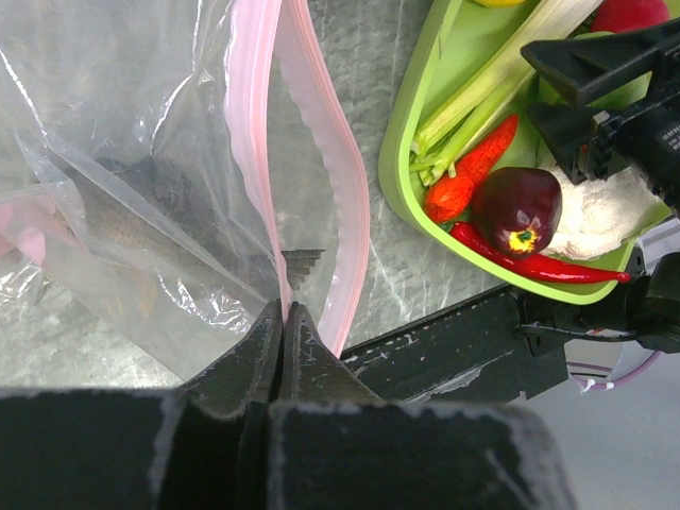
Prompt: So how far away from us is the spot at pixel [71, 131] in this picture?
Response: About 0.315 m.

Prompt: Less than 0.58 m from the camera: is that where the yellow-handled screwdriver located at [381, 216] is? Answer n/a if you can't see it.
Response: n/a

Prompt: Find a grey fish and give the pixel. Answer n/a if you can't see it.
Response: [138, 210]

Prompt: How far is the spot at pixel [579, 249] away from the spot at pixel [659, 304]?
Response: About 0.082 m.

